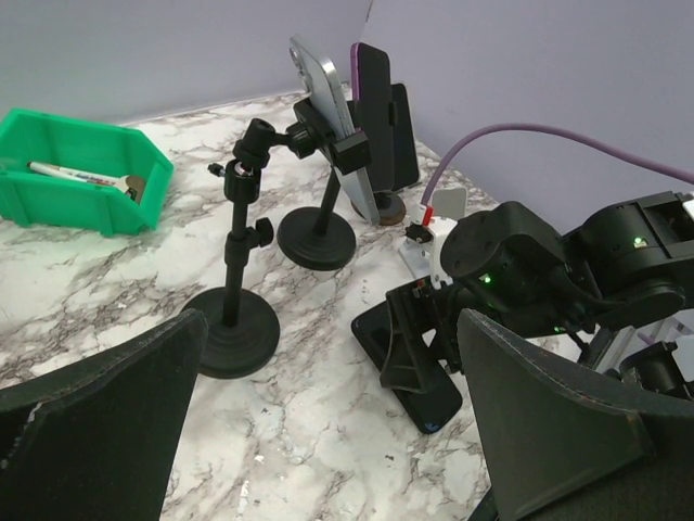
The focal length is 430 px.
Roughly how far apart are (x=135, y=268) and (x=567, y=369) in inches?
19.81

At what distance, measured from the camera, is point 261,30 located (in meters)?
0.730

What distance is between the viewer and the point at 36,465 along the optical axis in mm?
70

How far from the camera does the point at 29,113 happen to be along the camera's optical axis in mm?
499

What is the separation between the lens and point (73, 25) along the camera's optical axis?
0.534 metres

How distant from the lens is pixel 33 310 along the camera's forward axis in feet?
1.409

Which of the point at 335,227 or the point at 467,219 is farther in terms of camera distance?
the point at 335,227

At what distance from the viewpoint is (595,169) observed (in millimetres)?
693

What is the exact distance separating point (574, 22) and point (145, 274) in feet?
2.318

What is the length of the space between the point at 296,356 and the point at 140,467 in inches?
14.98

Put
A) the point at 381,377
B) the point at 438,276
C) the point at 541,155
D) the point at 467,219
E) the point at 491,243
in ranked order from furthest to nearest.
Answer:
the point at 541,155 → the point at 381,377 → the point at 438,276 → the point at 467,219 → the point at 491,243

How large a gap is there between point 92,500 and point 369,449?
1.260ft

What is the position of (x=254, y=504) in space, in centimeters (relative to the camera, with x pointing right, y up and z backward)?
(-8.6, -21.2, -37.5)

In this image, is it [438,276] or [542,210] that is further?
[542,210]

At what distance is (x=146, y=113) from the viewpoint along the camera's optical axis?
684 mm

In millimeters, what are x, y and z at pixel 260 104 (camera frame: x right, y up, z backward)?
(-169, 303, -799)

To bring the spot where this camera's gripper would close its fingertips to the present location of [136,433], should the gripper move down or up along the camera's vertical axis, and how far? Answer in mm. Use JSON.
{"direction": "down", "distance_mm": 21}

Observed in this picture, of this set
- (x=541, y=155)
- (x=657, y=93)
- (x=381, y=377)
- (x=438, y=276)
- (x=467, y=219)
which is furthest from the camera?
(x=541, y=155)

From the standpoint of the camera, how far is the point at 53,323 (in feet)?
1.401

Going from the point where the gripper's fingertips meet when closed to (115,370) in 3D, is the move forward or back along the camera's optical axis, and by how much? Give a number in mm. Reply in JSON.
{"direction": "back", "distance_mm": 56}

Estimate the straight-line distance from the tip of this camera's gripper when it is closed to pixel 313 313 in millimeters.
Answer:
380

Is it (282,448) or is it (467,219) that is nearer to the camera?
(467,219)

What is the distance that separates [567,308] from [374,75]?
28.9cm

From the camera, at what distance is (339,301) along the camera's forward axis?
549mm

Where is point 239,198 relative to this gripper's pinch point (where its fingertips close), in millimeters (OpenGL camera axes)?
(-80, 71, -181)

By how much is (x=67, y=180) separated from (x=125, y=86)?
25.4 cm

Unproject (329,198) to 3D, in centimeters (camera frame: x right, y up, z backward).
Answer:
(-2.7, 8.6, -54.2)
